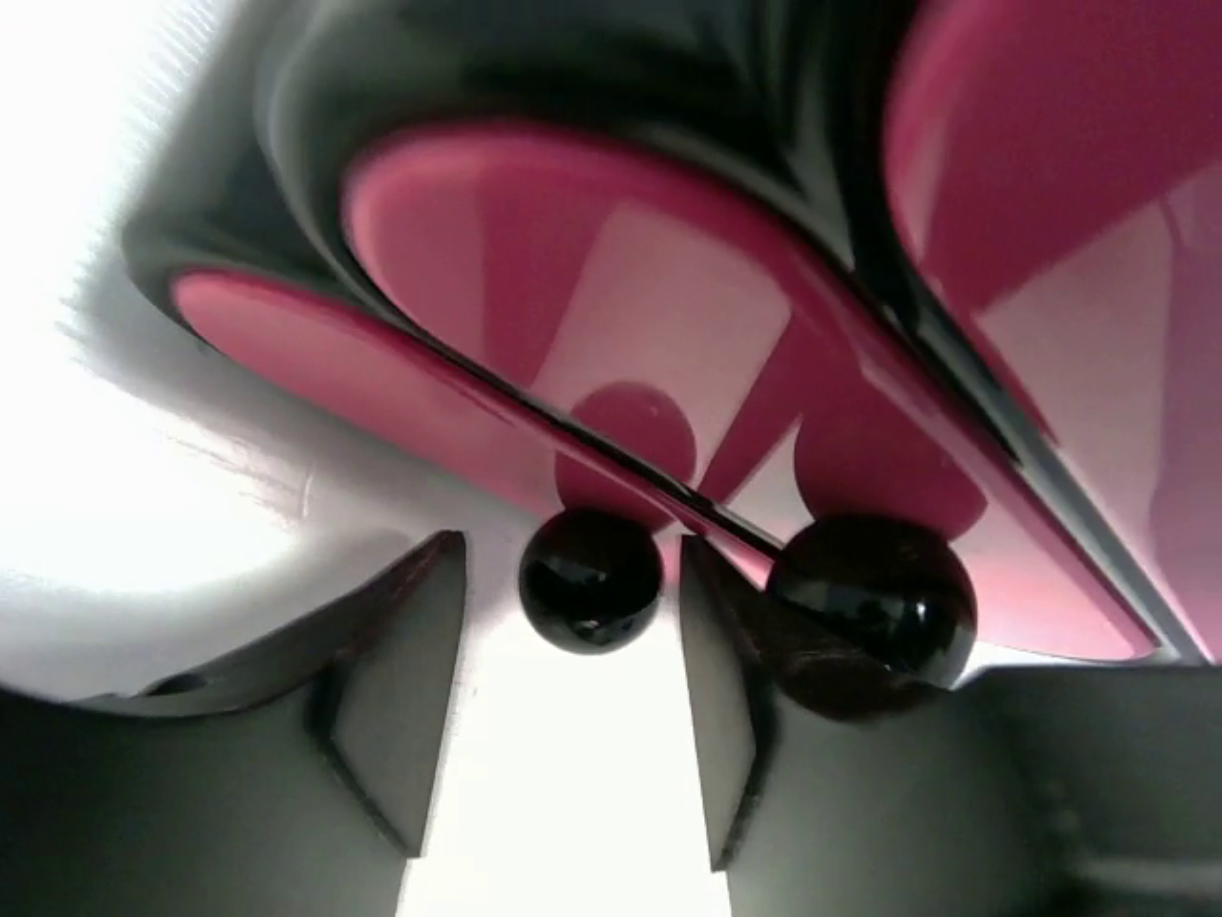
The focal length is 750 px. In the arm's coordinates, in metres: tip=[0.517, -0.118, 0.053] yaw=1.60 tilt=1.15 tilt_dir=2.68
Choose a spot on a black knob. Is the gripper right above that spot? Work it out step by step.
Black knob: pixel (592, 564)
Where the gripper would land: (569, 550)
Offset right in the image ≈ -0.007 m (measured parallel to the ground, though from here the point appears right of the landing spot)
Offset up in the image ≈ -0.001 m
Image right, in the arm's axes = (cos(yaw), sin(yaw)) = (cos(1.60), sin(1.60)) = (-0.029, 1.000)
Image up, in the arm's axes = (-sin(yaw), cos(yaw)) = (-1.000, -0.029)
Move = offset right × image right + offset up × image up = -0.007 × (-0.029, 1.000) + (-0.001) × (-1.000, -0.029) = (0.001, -0.007) m
Goal = tip + move = (0.517, -0.118) + (0.001, -0.007) = (0.518, -0.125) m
Length of the move = √(0.001² + (-0.007)²) = 0.007 m
Lined up (within 0.02 m)? 0.007 < 0.02, so yes
